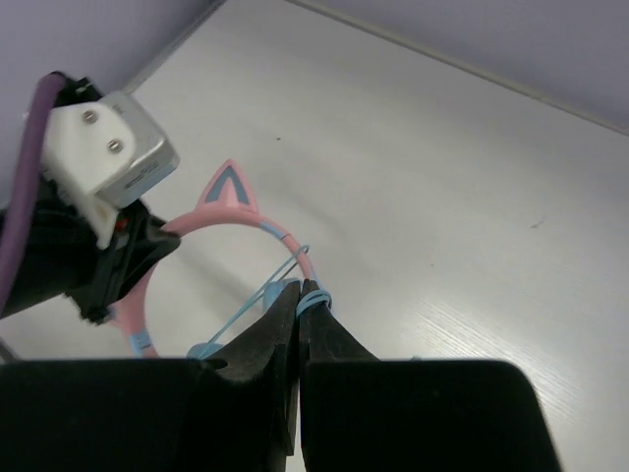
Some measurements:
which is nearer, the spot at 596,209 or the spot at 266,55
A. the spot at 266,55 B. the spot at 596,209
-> B.
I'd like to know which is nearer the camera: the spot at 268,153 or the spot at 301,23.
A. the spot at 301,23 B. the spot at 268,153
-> B.
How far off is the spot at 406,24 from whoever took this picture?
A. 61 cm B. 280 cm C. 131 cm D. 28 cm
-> A.
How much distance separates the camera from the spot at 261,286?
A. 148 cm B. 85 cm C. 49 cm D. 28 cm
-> C.
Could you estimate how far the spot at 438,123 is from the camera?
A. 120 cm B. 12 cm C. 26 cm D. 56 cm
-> D.
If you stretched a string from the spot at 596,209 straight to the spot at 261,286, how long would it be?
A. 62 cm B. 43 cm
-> B.
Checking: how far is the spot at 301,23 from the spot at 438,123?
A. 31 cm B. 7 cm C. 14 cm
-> A.
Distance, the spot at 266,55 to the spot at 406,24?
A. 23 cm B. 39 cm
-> A.
